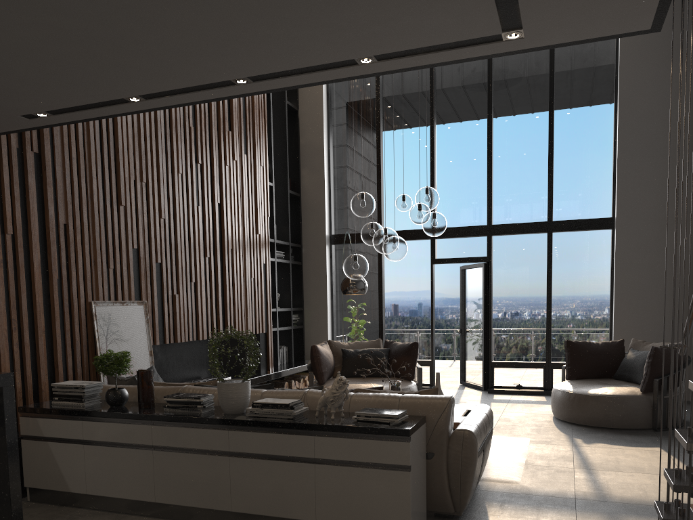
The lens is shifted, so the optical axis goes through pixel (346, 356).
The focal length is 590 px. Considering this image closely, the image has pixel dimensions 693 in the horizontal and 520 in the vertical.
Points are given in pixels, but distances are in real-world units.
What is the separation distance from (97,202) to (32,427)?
7.08ft

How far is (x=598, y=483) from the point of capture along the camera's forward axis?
450 centimetres

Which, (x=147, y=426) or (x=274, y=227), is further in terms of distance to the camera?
(x=274, y=227)

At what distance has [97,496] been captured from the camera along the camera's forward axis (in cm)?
409

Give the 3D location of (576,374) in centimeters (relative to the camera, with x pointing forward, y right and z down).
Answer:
(729, 284, 22)

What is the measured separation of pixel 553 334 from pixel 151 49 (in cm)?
721

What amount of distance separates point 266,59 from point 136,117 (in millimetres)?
3217

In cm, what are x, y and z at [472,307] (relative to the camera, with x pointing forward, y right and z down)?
(951, 203, -78)

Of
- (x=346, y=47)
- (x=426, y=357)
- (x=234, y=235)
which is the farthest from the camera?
(x=426, y=357)

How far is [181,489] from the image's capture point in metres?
3.82

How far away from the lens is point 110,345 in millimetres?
5356

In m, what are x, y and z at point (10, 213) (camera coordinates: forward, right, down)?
(4.42, -2.51, -1.07)

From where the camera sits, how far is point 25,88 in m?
3.37

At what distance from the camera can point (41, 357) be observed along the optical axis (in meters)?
4.70

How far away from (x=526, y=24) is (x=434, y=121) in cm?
665

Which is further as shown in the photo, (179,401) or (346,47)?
(179,401)

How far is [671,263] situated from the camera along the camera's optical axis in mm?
7918

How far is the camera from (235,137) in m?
7.38

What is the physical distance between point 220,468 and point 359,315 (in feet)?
20.7

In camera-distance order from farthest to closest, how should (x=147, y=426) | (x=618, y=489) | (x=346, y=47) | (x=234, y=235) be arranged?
1. (x=234, y=235)
2. (x=618, y=489)
3. (x=147, y=426)
4. (x=346, y=47)

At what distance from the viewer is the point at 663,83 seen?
7.76 metres

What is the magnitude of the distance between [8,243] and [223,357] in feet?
12.3

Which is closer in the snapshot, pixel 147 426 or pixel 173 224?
pixel 147 426
